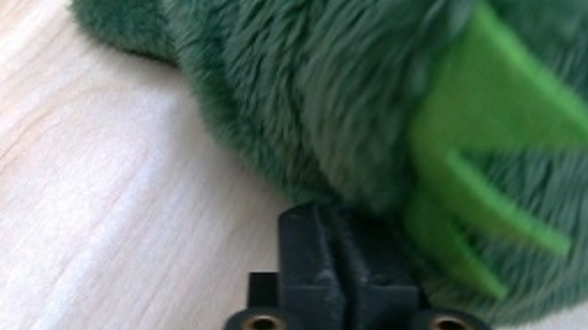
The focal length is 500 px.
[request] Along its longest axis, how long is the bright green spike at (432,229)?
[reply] 2.2 centimetres
